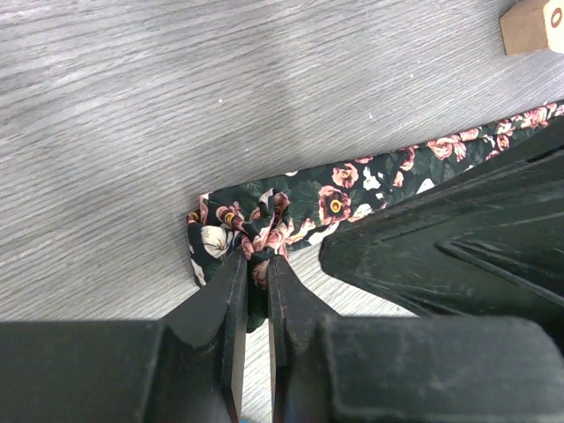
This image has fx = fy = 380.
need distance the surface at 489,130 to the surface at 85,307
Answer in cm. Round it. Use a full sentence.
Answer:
The distance separating the surface at 489,130 and the surface at 85,307 is roughly 29cm.
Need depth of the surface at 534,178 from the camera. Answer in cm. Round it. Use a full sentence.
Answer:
The range from the camera to the surface at 534,178 is 10cm.
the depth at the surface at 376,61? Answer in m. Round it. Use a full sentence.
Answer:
Relative to the camera, the surface at 376,61 sits at a depth of 0.23m.
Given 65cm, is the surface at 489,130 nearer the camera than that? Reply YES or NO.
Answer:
YES.
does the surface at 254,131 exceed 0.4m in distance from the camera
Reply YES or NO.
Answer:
NO.
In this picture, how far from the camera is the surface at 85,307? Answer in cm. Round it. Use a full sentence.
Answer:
Looking through the camera, the surface at 85,307 is about 15cm away.
